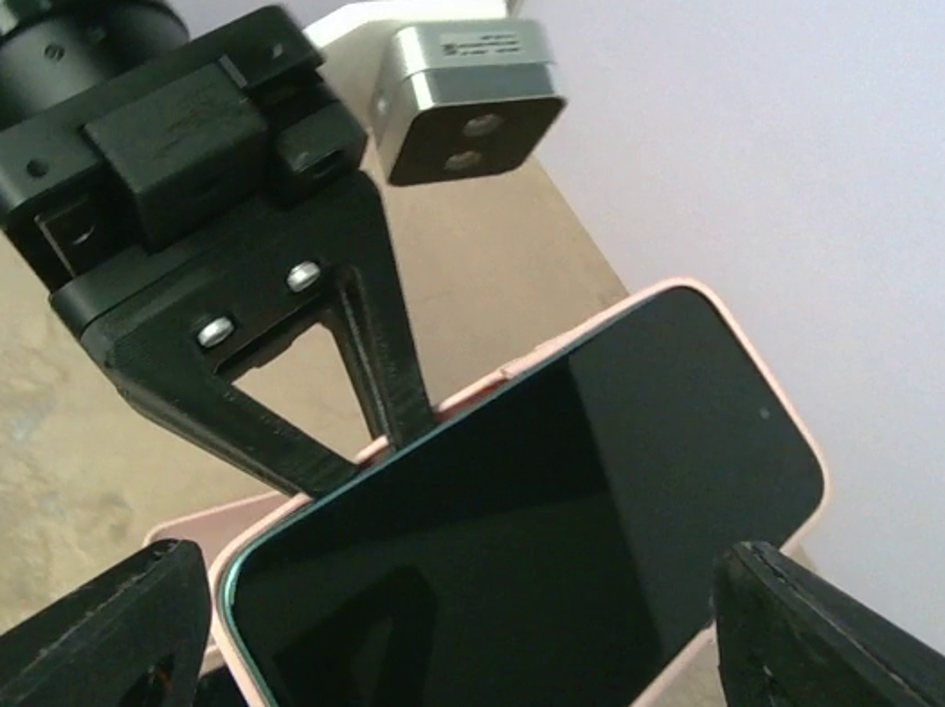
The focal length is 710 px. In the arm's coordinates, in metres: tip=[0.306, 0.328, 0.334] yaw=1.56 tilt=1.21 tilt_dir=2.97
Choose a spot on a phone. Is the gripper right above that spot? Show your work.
Phone: pixel (479, 608)
Where the gripper would land: (358, 675)
Gap right in the image: about 0.022 m
Gap up in the image: about 0.014 m
Image right, in the arm's axes = (cos(yaw), sin(yaw)) = (cos(1.56), sin(1.56)) = (0.011, 1.000)
Image up, in the arm's axes = (-sin(yaw), cos(yaw)) = (-1.000, 0.011)
Move = gap right * image right + gap up * image up = 0.022 * (0.011, 1.000) + 0.014 * (-1.000, 0.011) = (-0.014, 0.022) m
New position = tip + move = (0.306, 0.328) + (-0.014, 0.022) = (0.292, 0.350) m
Distance to move = sqrt((-0.014)^2 + 0.022^2) = 0.026 m
Lined up (within 0.02 m)? 0.026 >= 0.02, so no
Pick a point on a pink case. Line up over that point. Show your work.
Pink case: pixel (211, 528)
Where the gripper would land: (358, 675)
Gap right in the image: about -0.025 m
Gap up in the image: about 0.143 m
Image right, in the arm's axes = (cos(yaw), sin(yaw)) = (cos(1.56), sin(1.56)) = (0.011, 1.000)
Image up, in the arm's axes = (-sin(yaw), cos(yaw)) = (-1.000, 0.011)
Move = gap right * image right + gap up * image up = -0.025 * (0.011, 1.000) + 0.143 * (-1.000, 0.011) = (-0.143, -0.023) m
New position = tip + move = (0.306, 0.328) + (-0.143, -0.023) = (0.163, 0.305) m
Distance to move = sqrt((-0.143)^2 + (-0.023)^2) = 0.145 m
Lined up to begin with (within 0.02 m)? 0.145 >= 0.02, so no
